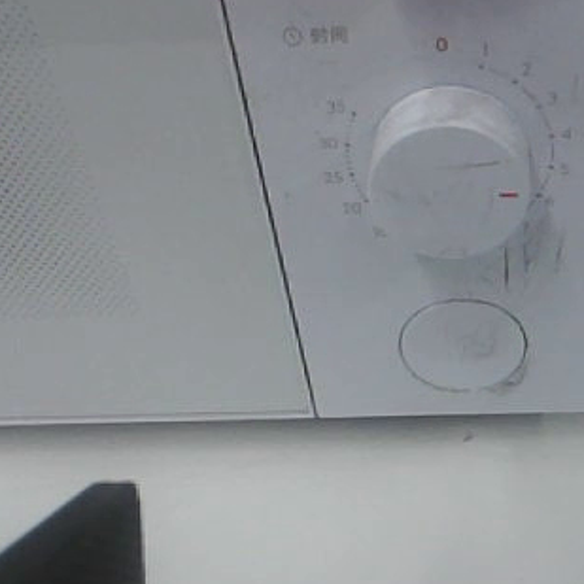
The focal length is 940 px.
Which half of the picture would contain the round door button seen at x=465, y=344, left or right, after a flip that keeps the left and right edges where they are?

Right

In OpenGL-style texture coordinates with v = 0 at the bottom of the image, which has the smaller v, the round door button seen at x=465, y=344 or the timer knob seen at x=446, y=169?

The round door button

Reading the image line by line, starting at the top like a page of text, which of the timer knob seen at x=446, y=169 or the round door button seen at x=465, y=344 comes later?

The round door button

If the round door button seen at x=465, y=344 were pushed sideways toward the image's middle, would it go right or left?

Left

